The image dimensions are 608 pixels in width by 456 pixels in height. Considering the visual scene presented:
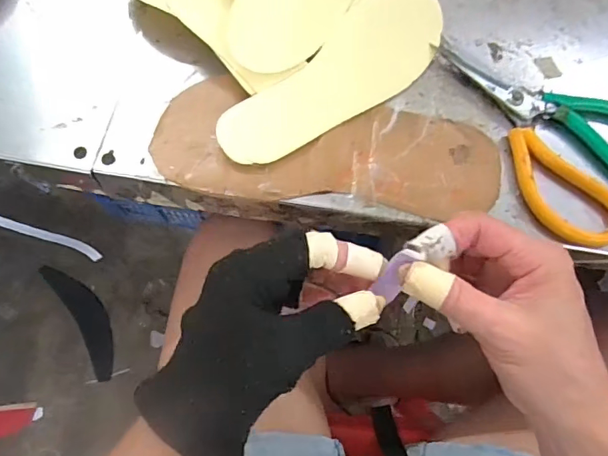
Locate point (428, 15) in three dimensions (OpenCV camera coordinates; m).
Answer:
(0.098, -0.168, 0.377)

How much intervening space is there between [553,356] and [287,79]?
25.1 cm

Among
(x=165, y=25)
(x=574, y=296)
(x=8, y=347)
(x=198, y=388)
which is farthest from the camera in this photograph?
(x=8, y=347)

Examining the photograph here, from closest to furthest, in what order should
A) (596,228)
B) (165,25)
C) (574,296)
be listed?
(574,296) → (596,228) → (165,25)

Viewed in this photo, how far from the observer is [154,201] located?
36.7cm

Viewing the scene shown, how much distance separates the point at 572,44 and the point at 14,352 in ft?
3.718

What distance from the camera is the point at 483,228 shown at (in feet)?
0.798

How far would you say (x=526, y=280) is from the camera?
236 mm

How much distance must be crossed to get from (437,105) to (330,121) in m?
0.084

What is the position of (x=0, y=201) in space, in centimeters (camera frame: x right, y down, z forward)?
(-72.3, -6.3, 110.5)

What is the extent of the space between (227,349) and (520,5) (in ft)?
1.218

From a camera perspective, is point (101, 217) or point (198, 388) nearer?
point (198, 388)

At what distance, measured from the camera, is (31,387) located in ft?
3.253

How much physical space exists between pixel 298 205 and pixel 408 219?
0.079 meters

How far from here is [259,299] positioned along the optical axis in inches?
8.69

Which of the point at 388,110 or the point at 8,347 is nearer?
the point at 388,110

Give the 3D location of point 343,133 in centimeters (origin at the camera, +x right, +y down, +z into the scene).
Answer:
(2.9, -7.1, 35.4)

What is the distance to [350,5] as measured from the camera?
1.194 ft

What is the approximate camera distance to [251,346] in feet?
0.700

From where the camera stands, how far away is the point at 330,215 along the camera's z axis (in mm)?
343

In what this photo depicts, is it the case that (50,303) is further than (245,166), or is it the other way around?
(50,303)

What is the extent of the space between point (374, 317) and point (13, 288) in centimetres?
104.1

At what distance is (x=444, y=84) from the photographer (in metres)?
0.369
